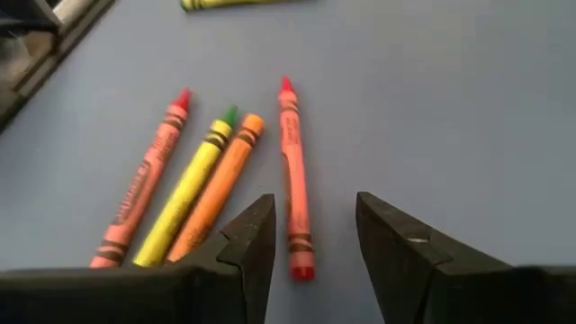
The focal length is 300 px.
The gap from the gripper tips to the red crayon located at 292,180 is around 1.4 centimeters.
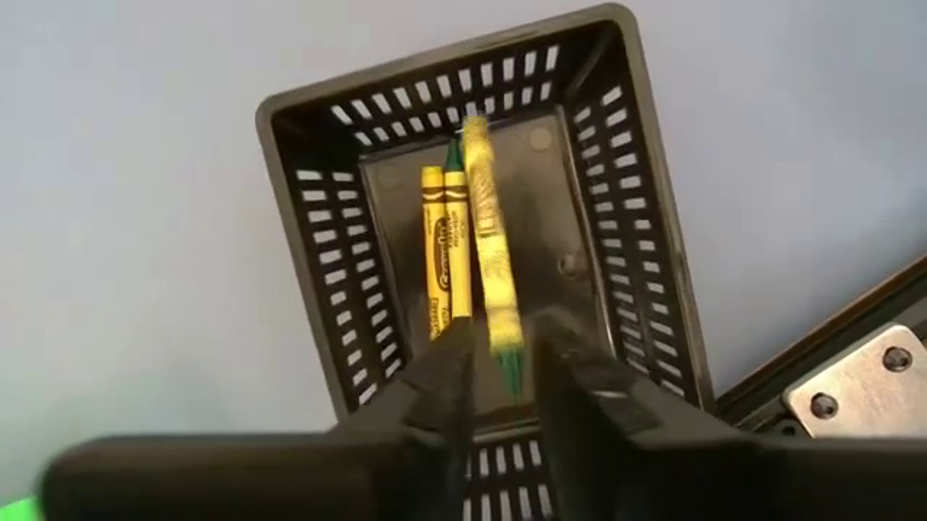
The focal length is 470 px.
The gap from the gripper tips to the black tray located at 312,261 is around 6.9 centimeters.
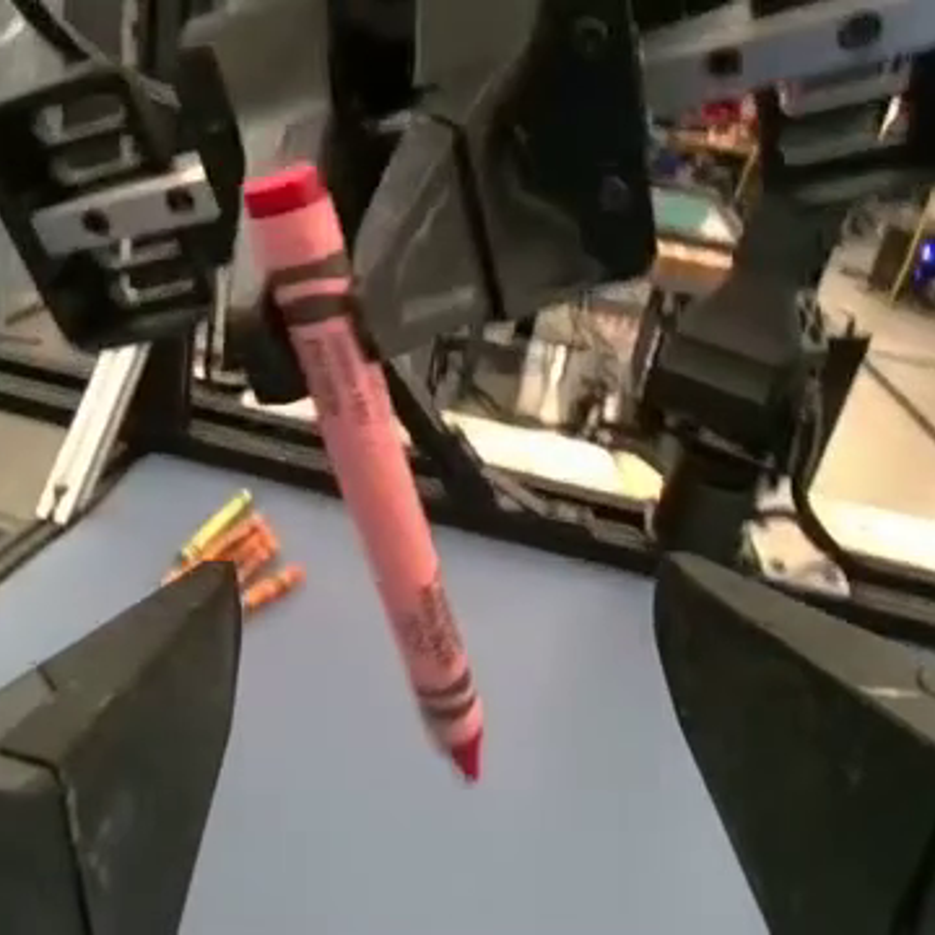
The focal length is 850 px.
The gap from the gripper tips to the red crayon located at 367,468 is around 2.1 centimeters.
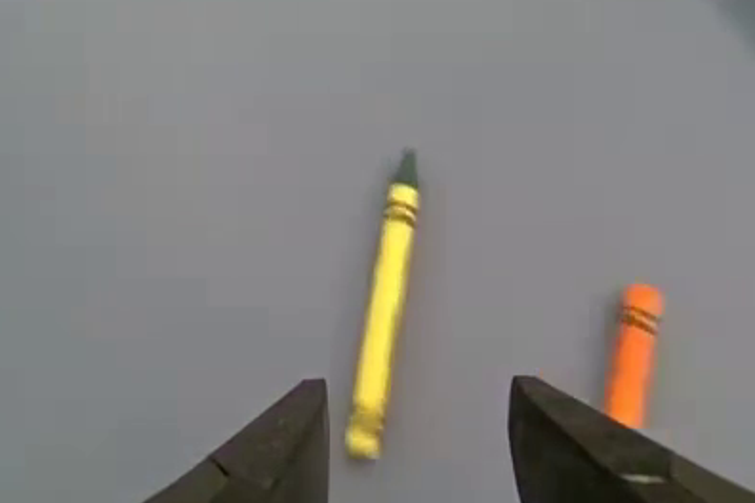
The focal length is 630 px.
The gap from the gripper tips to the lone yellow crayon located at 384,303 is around 6.7 centimeters.
